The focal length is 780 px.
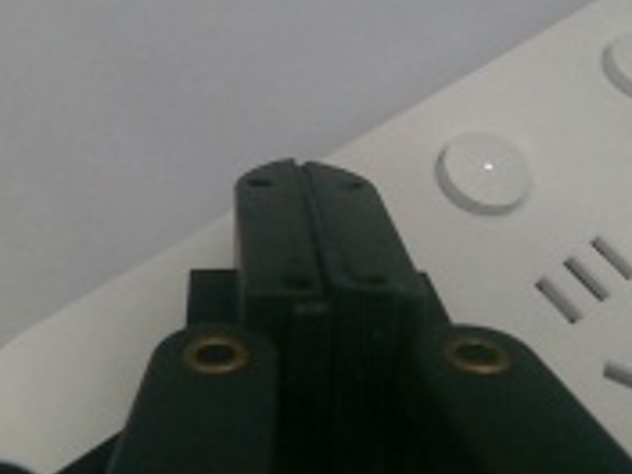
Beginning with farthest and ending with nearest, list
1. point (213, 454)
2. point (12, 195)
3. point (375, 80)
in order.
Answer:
point (375, 80) → point (12, 195) → point (213, 454)

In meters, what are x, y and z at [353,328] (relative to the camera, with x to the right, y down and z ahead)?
(0.003, 0.008, 0.073)

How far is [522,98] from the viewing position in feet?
0.460

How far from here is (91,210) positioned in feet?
0.491

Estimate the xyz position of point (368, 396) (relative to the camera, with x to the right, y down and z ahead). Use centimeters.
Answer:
(0.5, 1.5, 7.5)

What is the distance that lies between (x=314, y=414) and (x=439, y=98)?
78mm

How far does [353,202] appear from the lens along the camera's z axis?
0.292 ft

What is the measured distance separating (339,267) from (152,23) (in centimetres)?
12.0

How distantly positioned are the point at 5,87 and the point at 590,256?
0.119m

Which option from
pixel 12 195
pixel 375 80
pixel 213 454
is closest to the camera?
pixel 213 454

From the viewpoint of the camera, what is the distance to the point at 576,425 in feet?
0.208

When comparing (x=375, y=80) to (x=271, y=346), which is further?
(x=375, y=80)

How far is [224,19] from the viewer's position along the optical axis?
0.590 feet

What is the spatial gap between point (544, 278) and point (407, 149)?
2.9cm

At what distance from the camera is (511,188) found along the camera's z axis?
0.128 meters

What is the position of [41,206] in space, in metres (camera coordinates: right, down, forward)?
(-0.054, -0.006, 0.148)

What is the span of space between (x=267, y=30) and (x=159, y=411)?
0.441 ft

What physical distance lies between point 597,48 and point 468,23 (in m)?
0.048

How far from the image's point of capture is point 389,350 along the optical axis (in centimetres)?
7.4

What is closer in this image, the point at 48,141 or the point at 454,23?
the point at 48,141

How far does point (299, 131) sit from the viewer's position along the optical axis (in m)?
0.168

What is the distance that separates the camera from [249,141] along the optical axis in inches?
6.46

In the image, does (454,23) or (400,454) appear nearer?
(400,454)
